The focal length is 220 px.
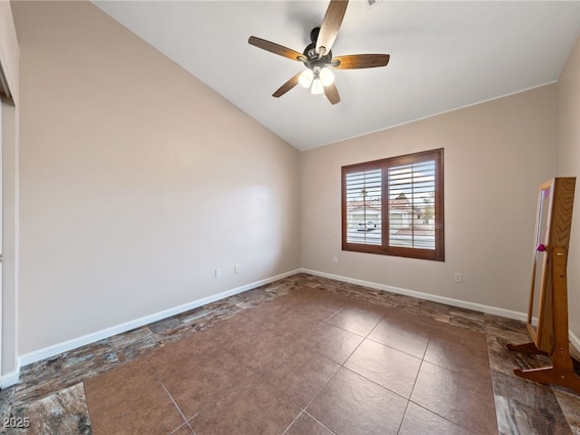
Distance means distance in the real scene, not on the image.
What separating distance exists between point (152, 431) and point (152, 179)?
2.38m

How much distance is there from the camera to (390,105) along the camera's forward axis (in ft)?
9.71

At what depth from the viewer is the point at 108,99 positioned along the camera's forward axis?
7.95 feet

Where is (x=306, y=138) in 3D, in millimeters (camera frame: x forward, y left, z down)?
(4204, -350, -1540)

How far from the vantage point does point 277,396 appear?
155 centimetres

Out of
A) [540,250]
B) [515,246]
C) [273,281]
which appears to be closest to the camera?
[540,250]

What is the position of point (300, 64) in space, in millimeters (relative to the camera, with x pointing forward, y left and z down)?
(2597, -142, -1833)

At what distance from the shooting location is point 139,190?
262 centimetres

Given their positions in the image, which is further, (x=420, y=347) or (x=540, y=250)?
(x=420, y=347)

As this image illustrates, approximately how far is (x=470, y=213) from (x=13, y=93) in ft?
15.5

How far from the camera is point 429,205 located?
3055 millimetres

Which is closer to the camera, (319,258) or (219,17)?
(219,17)

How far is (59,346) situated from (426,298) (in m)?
4.29

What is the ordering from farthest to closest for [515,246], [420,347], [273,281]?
[273,281], [515,246], [420,347]

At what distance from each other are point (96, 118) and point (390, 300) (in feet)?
13.9

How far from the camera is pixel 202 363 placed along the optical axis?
1.95 metres

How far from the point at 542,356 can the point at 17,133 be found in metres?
4.95

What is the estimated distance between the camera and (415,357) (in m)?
1.90

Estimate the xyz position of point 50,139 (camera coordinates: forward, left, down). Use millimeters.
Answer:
(2116, 2210, -724)

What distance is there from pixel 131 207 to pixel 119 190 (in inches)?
8.4

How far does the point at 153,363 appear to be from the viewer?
196 centimetres

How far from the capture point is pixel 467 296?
2781 mm

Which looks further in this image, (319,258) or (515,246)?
(319,258)
